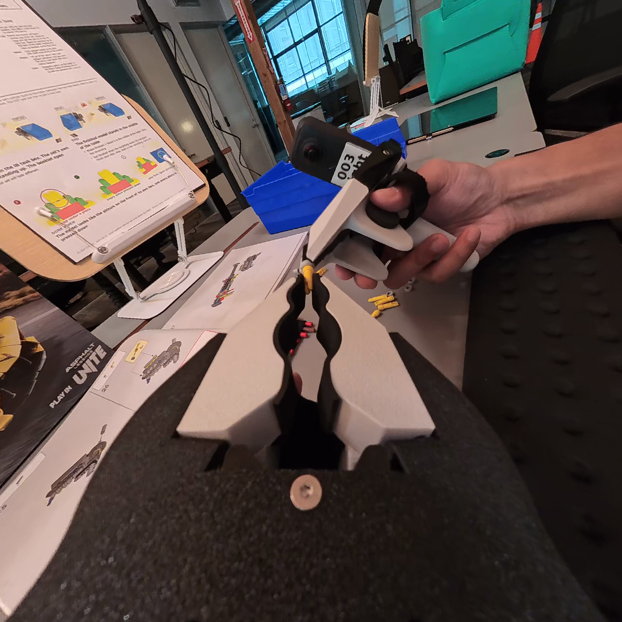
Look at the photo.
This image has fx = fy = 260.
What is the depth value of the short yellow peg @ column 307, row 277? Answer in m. Estimated at 0.139 m.
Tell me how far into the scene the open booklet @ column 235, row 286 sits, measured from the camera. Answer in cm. Estimated at 44.3 cm.
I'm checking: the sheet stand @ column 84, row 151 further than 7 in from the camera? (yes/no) yes
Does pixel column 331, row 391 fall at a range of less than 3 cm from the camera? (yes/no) no
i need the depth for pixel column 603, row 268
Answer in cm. Estimated at 19.1 cm.
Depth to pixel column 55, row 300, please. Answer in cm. 162.7 cm or so.
